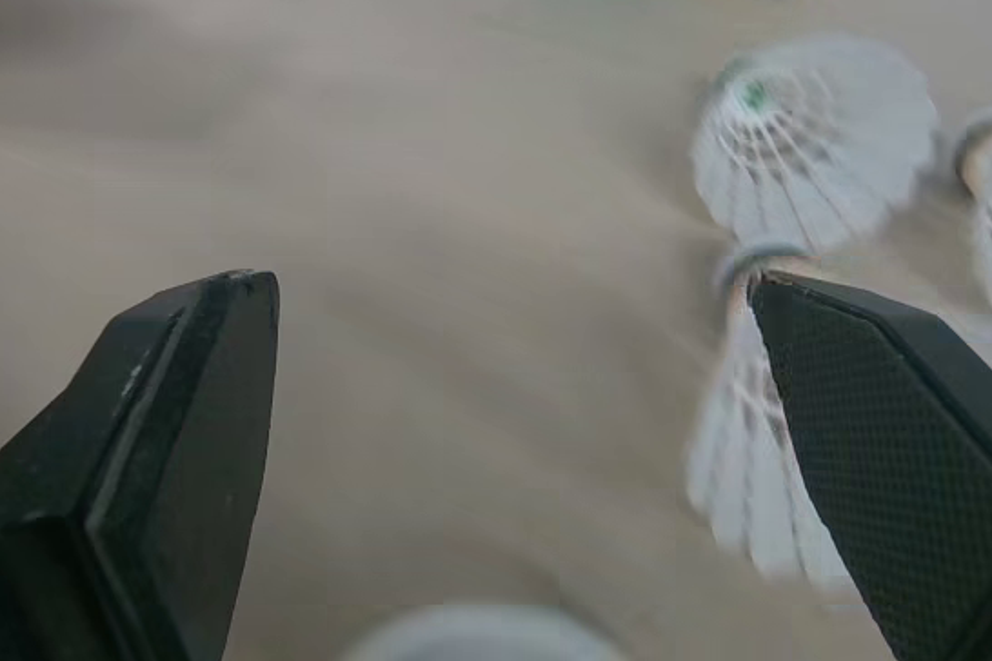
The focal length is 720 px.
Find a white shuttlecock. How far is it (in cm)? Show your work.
Position in the image: (816, 131)
Edge pixels: (701, 127), (931, 156)
Size in pixels = √((931 − 701)² + (156 − 127)²) = 232 px
True size ≈ 6.6 cm
Distance from the camera = focal length × true size / size in pixels = 720 × 6.6 / 232 = 20.5 cm
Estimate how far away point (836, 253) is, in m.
0.199
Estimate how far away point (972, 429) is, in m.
0.062
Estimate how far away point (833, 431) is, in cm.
8.2
